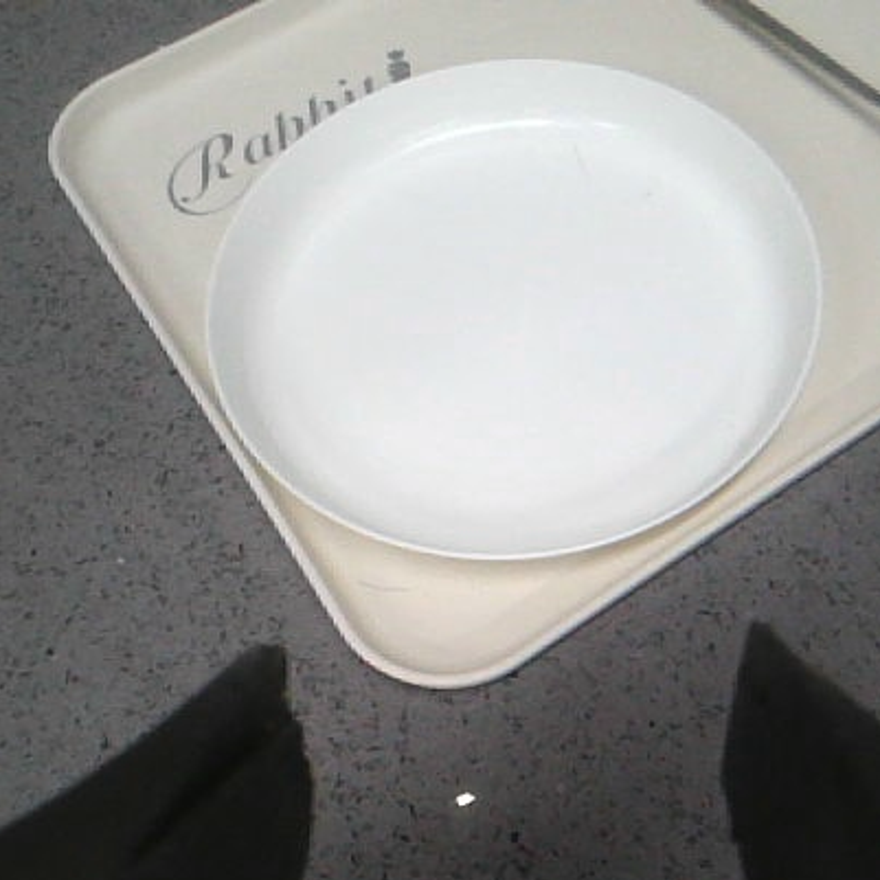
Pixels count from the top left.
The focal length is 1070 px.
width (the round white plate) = 0.180 metres
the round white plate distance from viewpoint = 0.336 metres
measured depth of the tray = 0.383 metres
